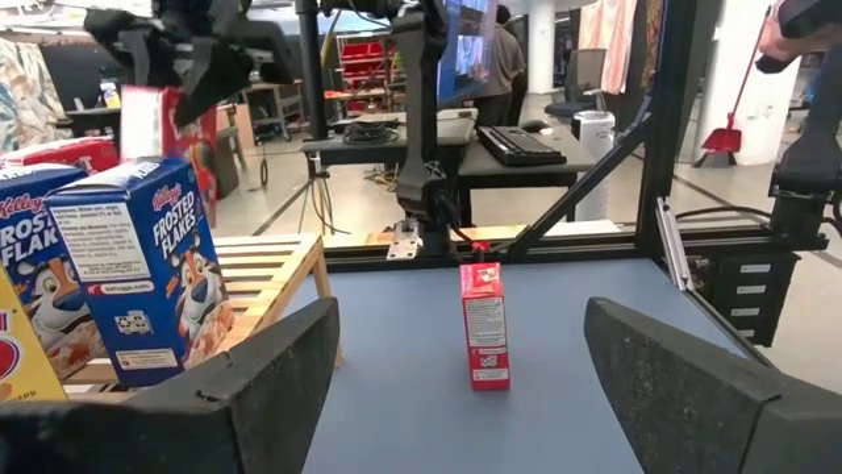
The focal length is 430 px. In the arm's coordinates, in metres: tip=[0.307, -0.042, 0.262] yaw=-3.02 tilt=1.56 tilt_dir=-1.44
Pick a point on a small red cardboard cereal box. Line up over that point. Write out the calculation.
Small red cardboard cereal box: pixel (153, 137)
Spot straight below the gripper: below the image
Error right in the image ≈ -0.235 m
Error up in the image ≈ 0.259 m
Image right, in the arm's axes = (cos(yaw), sin(yaw)) = (cos(-3.02), sin(-3.02)) = (-0.993, -0.121)
Image up, in the arm's axes = (-sin(yaw), cos(yaw)) = (0.121, -0.993)
Move = error right × image right + error up × image up = -0.235 × (-0.993, -0.121) + 0.259 × (0.121, -0.993) = (0.265, -0.229) m
New position = tip + move = (0.307, -0.042) + (0.265, -0.229) = (0.572, -0.271) m
Length of the move = √(0.265² + (-0.229)²) = 0.350 m
Lined up before the move (within 0.02 m)? 0.350 ≥ 0.02, so no
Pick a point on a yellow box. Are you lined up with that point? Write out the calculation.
Yellow box: pixel (30, 382)
Spot straight below the gripper: below the image
Error right in the image ≈ -0.177 m
Error up in the image ≈ 0.046 m
Image right, in the arm's axes = (cos(yaw), sin(yaw)) = (cos(-3.02), sin(-3.02)) = (-0.993, -0.121)
Image up, in the arm's axes = (-sin(yaw), cos(yaw)) = (0.121, -0.993)
Move = error right × image right + error up × image up = -0.177 × (-0.993, -0.121) + 0.046 × (0.121, -0.993) = (0.181, -0.024) m
New position = tip + move = (0.307, -0.042) + (0.181, -0.024) = (0.488, -0.066) m
Length of the move = √(0.181² + (-0.024)²) = 0.183 m
Lined up (within 0.02 m)? 0.183 ≥ 0.02, so no
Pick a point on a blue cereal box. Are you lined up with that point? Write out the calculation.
Blue cereal box: pixel (126, 212)
Spot straight below the gripper: below the image
Error right in the image ≈ -0.157 m
Error up in the image ≈ 0.102 m
Image right, in the arm's axes = (cos(yaw), sin(yaw)) = (cos(-3.02), sin(-3.02)) = (-0.993, -0.121)
Image up, in the arm's axes = (-sin(yaw), cos(yaw)) = (0.121, -0.993)
Move = error right × image right + error up × image up = -0.157 × (-0.993, -0.121) + 0.102 × (0.121, -0.993) = (0.168, -0.082) m
New position = tip + move = (0.307, -0.042) + (0.168, -0.082) = (0.475, -0.124) m
Length of the move = √(0.168² + (-0.082)²) = 0.187 m
Lined up (within 0.02 m)? 0.187 ≥ 0.02, so no
